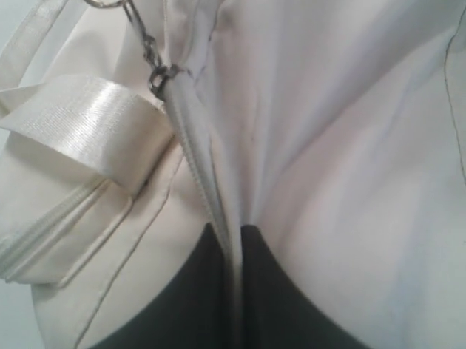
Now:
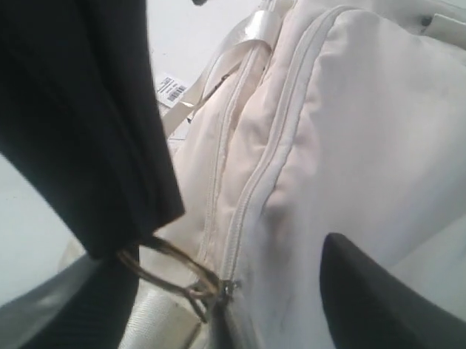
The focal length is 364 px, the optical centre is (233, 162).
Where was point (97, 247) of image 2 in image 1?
on the gripper
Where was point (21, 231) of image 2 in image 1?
out of view
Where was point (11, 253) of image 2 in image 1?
out of view
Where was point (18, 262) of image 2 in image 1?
out of view
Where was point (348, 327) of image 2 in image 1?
on the gripper
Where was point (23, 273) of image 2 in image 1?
out of view
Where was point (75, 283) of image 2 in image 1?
on the gripper
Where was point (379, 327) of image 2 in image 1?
on the gripper
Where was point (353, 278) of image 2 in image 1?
on the gripper
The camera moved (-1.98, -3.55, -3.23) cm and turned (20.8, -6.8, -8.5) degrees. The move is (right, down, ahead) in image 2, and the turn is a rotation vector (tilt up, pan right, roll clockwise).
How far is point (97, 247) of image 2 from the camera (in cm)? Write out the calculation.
Same point in image 1: it moves with the camera, so can't triangulate
Depth by eye ≈ 8.7 cm
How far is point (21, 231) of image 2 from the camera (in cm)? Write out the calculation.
Same point in image 1: out of view, so can't triangulate
Depth by eye ≈ 32.7 cm
